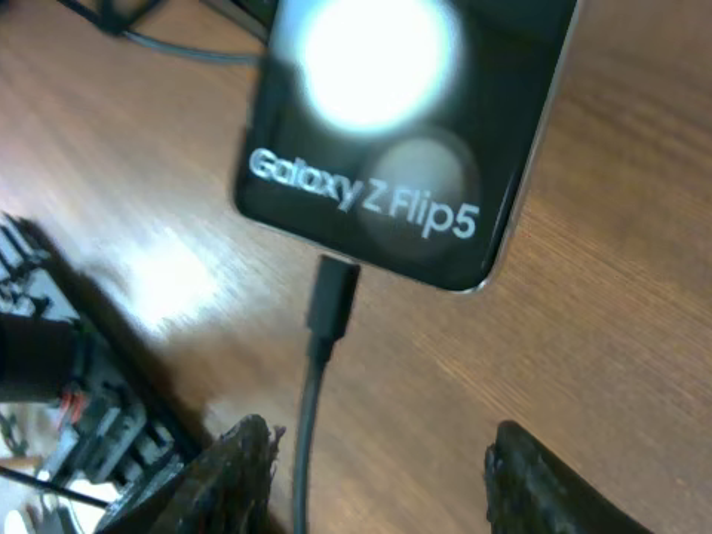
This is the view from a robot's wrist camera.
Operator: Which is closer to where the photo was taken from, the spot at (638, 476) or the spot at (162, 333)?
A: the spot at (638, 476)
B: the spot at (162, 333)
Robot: A
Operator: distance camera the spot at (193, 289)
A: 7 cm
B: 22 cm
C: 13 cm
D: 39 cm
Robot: D
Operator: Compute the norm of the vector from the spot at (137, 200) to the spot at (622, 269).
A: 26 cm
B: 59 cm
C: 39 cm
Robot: C
